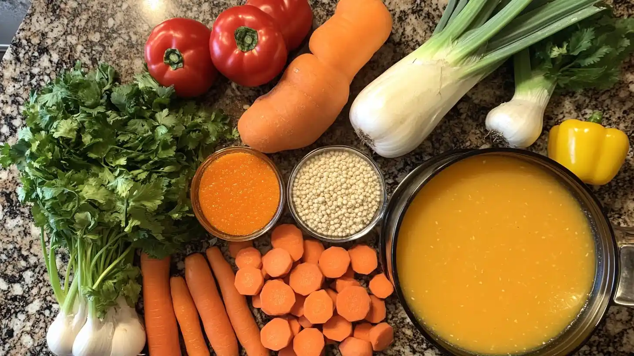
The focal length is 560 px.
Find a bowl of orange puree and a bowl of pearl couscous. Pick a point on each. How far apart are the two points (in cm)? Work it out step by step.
Bowl of orange puree: at (237, 194), depth ≈ 53.8 cm
Bowl of pearl couscous: at (336, 194), depth ≈ 54.2 cm
Gap across the image ≈ 9.6 cm
Depth gap = 54.2 − 53.8 = 0.4 cm
Straight-line distance = √(gap across the image² + depth gap²) = √(9.6² + 0.4²) = 9.6 cm
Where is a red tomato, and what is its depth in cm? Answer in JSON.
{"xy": [247, 46], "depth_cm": 49.4}
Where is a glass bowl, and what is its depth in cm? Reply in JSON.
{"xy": [374, 217], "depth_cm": 54.2}
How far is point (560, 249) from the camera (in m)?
0.474
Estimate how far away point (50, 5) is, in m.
0.564
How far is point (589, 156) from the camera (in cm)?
51.0
